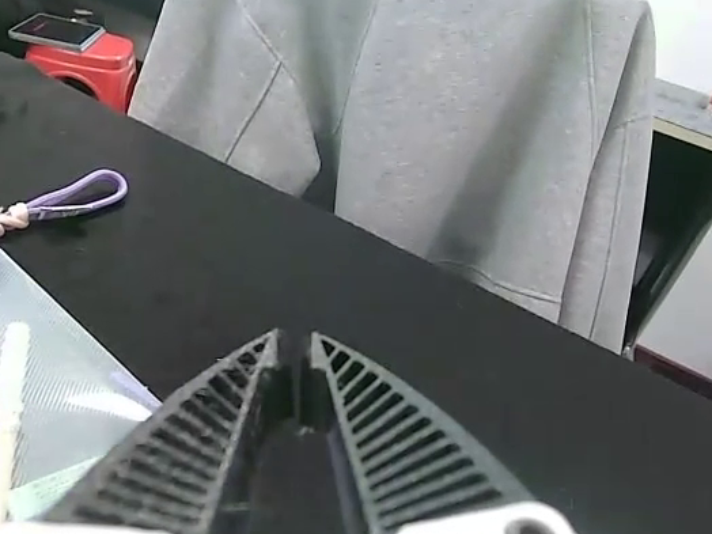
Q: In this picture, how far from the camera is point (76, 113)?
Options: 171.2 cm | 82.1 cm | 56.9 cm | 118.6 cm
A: 56.9 cm
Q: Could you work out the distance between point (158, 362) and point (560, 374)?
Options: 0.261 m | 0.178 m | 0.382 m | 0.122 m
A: 0.261 m
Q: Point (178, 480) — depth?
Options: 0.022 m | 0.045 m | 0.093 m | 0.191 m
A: 0.093 m
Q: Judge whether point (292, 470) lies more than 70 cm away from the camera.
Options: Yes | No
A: No
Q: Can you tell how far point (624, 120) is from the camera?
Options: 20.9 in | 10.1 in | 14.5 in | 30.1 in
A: 20.9 in
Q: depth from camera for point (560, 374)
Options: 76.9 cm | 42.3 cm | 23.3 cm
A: 42.3 cm
